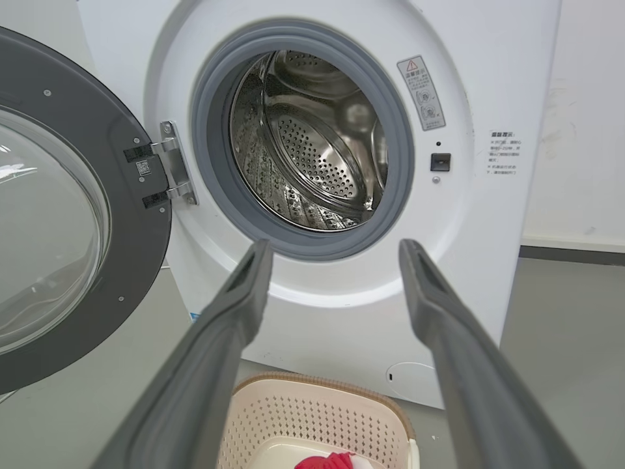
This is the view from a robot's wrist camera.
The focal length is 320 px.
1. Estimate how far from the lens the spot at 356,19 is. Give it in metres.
Somewhere near 0.345 m.
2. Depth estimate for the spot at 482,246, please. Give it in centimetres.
Close to 39.5 cm.
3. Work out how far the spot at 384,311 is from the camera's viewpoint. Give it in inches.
Maybe 20.0 in.
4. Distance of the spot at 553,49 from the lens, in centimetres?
Somewhere near 27.7 cm.
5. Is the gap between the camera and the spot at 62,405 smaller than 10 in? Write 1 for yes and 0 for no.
0
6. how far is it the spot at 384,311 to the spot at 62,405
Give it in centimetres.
Straight line: 77.6 cm.
